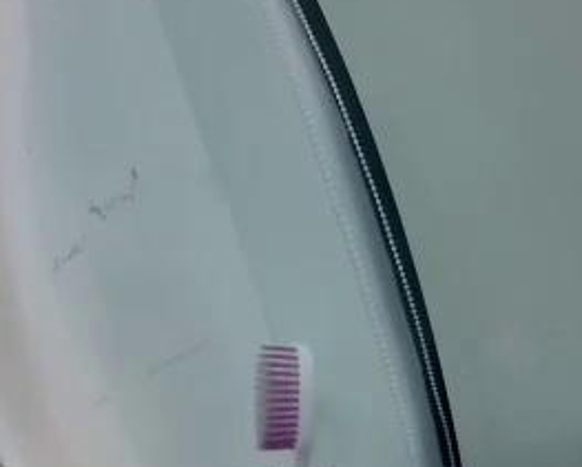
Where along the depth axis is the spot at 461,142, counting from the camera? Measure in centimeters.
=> Its depth is about 22.4 cm.
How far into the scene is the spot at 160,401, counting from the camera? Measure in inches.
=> Maybe 6.8 in.
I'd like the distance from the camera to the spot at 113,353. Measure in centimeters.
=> I'd say 18.5 cm.
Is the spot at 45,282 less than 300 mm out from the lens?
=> yep
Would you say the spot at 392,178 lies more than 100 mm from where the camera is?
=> yep
